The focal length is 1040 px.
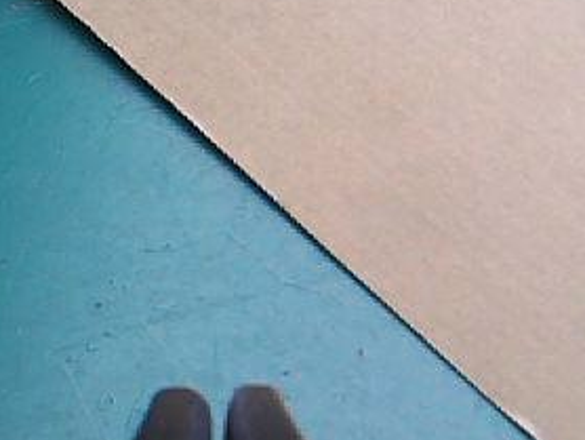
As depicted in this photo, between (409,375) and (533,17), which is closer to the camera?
(409,375)

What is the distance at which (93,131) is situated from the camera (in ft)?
0.901

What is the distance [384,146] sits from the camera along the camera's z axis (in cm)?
27.7

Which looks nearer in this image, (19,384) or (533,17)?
(19,384)

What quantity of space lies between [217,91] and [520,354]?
0.336 ft

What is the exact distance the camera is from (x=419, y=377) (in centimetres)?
25.6

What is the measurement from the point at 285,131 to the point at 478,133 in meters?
0.052

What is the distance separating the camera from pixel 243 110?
0.278 metres

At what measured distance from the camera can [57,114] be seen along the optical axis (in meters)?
0.276

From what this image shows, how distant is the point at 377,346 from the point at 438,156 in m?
0.055

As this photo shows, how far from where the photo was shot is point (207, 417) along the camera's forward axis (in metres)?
0.110

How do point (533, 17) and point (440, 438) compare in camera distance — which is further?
point (533, 17)

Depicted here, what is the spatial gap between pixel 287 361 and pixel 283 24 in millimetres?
97

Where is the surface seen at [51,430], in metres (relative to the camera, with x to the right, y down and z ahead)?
(-0.056, 0.049, 0.242)

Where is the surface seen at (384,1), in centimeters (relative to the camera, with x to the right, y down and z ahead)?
(2.6, -6.2, 29.8)

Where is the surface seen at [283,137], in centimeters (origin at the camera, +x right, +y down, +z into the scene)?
(-0.3, -2.2, 27.6)

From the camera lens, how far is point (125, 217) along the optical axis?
0.265m

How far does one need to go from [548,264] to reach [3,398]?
0.454 feet

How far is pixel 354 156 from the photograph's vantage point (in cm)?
27.5

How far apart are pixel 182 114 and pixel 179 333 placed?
0.060 meters

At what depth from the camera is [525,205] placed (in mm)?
276
